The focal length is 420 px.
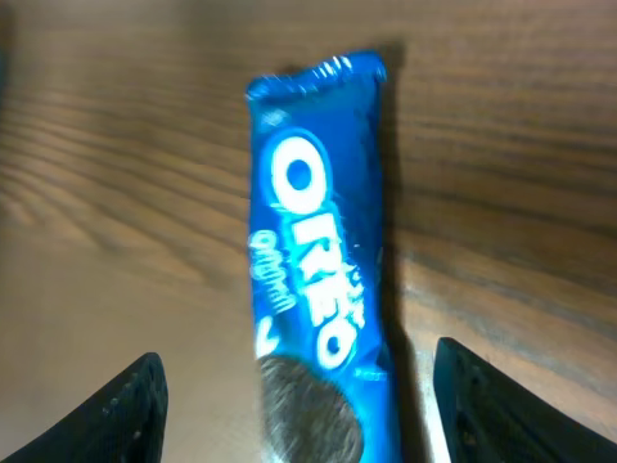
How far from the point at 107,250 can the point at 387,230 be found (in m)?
0.17

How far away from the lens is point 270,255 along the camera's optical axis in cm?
15.5

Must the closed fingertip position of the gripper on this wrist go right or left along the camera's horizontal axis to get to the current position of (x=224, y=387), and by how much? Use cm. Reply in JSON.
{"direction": "left", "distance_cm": 3.6}

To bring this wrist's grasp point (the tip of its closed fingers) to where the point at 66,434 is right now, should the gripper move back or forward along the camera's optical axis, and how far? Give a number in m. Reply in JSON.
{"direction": "back", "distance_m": 0.034}

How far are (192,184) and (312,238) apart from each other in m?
0.10

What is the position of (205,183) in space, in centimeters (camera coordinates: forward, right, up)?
(21.6, -5.4, 2.5)

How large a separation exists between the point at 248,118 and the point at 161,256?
8.8cm

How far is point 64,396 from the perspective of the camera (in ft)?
0.82

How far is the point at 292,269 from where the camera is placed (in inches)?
6.00

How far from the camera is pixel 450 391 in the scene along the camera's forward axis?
88 millimetres

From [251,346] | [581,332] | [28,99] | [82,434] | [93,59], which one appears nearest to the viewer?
[82,434]

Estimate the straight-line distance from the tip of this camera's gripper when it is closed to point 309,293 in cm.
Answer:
5.7

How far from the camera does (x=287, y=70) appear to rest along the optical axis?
0.655 ft

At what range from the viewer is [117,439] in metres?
0.07

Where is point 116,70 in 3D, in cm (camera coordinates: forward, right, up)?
(25.8, -12.2, 10.3)

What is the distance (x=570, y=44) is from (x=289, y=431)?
0.17 m

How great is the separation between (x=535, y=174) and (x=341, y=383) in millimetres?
99

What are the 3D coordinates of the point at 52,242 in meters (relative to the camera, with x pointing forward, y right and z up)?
(0.272, -0.173, -0.007)

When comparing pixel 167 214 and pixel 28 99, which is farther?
pixel 28 99

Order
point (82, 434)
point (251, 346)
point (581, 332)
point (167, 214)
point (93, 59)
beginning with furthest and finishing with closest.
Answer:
point (93, 59)
point (167, 214)
point (251, 346)
point (581, 332)
point (82, 434)

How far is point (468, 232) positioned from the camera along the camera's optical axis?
0.515ft

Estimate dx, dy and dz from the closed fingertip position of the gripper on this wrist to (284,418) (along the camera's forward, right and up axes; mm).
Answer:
(48, -3, -30)

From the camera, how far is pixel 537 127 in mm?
150

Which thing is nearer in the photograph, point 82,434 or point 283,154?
point 82,434

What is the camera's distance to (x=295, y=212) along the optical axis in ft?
0.51

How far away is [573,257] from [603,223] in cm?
1.4

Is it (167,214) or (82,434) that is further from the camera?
(167,214)
